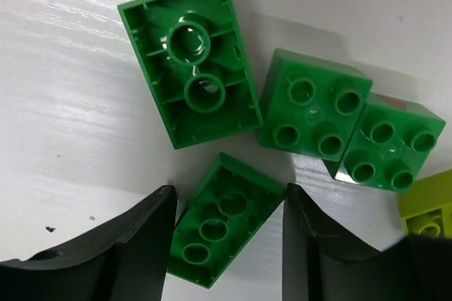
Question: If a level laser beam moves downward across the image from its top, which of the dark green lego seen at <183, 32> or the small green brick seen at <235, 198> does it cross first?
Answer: The dark green lego

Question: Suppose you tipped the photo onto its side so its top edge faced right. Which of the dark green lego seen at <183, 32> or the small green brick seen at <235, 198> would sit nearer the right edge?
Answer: The dark green lego

